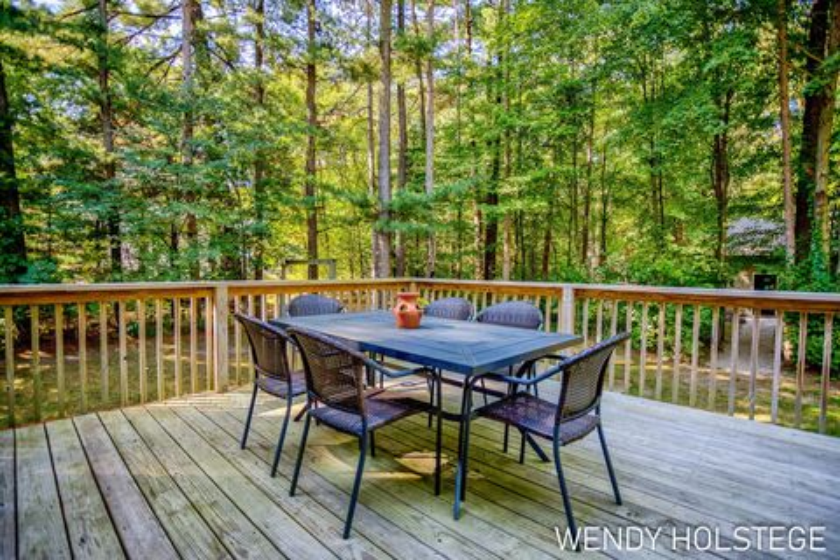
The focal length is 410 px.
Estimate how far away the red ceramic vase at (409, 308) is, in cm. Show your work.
Edge pixels: (407, 291), (407, 329)
Physical size ≈ 25.0 cm
Size in the image = 329 - 291 = 38 px
Distance = focal length · physical size / size in the image = 410 · 25.0 / 38 = 269.7 cm
